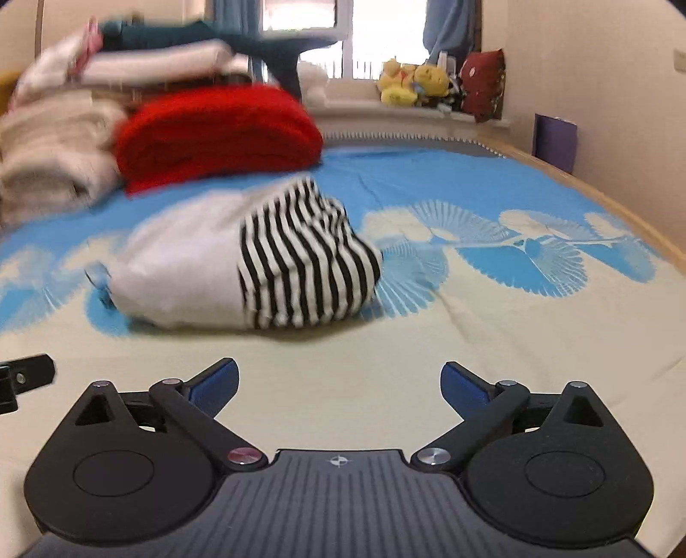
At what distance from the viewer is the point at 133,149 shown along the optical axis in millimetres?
658

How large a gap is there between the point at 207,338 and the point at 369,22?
7.387 ft

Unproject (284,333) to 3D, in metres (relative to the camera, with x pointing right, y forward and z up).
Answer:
(-0.061, 0.336, -0.047)

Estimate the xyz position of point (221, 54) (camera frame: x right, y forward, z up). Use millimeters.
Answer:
(-341, 681, 663)

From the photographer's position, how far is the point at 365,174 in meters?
0.786

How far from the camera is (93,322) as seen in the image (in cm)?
33.4

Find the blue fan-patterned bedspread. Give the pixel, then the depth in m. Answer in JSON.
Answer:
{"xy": [493, 326], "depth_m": 0.337}

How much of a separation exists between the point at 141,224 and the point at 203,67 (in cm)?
48.5

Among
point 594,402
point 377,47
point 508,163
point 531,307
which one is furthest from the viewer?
point 377,47

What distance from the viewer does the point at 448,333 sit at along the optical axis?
33.3cm

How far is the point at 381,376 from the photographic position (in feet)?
0.949

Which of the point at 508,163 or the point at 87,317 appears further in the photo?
the point at 508,163

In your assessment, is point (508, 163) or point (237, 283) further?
point (508, 163)

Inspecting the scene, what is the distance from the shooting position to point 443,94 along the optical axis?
1261 mm

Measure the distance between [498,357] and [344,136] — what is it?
113.7cm

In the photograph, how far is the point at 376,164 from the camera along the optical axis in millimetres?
877

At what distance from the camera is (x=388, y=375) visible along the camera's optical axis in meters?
0.289

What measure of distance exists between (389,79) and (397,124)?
29.3cm
